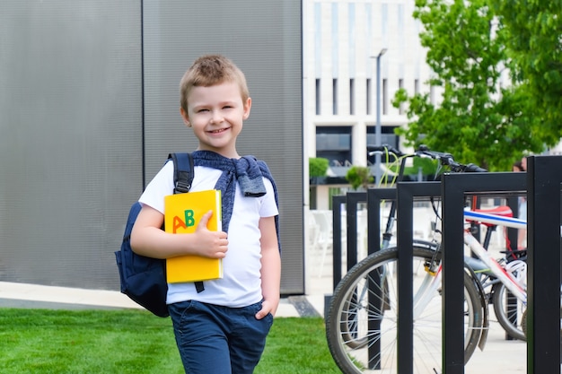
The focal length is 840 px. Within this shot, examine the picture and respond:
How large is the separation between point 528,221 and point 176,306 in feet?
3.44

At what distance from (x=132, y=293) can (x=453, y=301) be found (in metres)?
1.27

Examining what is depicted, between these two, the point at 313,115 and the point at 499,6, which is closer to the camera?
the point at 499,6

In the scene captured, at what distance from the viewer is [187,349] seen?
2.42 m

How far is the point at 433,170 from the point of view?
6119 cm

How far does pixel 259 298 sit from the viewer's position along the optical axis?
2.53 m

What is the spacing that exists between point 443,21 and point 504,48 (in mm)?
1877

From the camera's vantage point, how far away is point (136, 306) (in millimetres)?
7984

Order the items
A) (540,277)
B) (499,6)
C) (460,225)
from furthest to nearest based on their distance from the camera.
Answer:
1. (499,6)
2. (460,225)
3. (540,277)

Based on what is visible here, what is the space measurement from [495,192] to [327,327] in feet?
3.95

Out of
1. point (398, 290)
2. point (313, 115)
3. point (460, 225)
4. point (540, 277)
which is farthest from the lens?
point (313, 115)

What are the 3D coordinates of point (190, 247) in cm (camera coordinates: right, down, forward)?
(-26, 18, 242)

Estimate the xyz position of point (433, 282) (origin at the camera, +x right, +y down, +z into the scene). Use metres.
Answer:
(0.77, 0.48, 4.24)

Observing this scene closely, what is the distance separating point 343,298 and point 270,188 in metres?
1.65

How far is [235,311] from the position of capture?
2463mm

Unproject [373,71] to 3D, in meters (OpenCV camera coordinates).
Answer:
(7.00, -8.73, 63.47)

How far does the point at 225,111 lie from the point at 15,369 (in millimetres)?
3024

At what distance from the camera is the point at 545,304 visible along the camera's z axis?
2379mm

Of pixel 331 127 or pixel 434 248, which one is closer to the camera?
pixel 434 248

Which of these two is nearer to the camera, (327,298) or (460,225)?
(460,225)

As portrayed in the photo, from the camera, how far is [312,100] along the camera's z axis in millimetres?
62344

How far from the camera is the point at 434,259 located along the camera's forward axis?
13.8 feet

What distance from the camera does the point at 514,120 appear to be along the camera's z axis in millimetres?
24469
